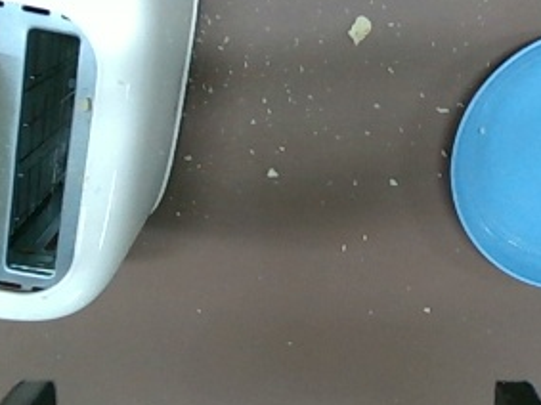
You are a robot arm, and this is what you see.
* **the point at x=150, y=358 distance from viewpoint:** 607 millimeters
* **the point at x=241, y=207 camera range:** 557 millimeters
* **more distant of the point at x=432, y=362 / the point at x=6, y=0:** The point at x=432, y=362
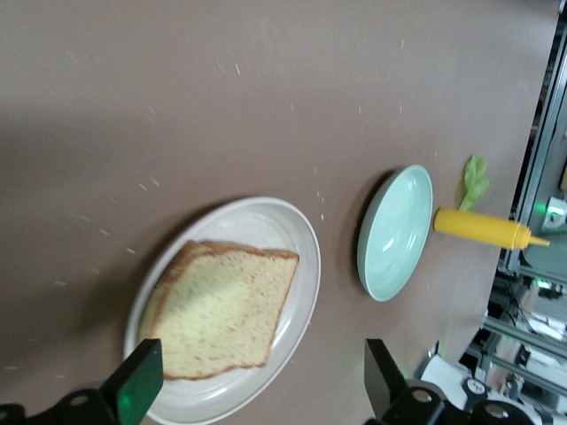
* **the point at x=532, y=117 distance from viewpoint:** 1129 millimeters
* **the point at x=128, y=343 camera range:** 228 millimeters
* **more distant of the point at x=435, y=222 / the point at x=407, y=165:** The point at x=435, y=222
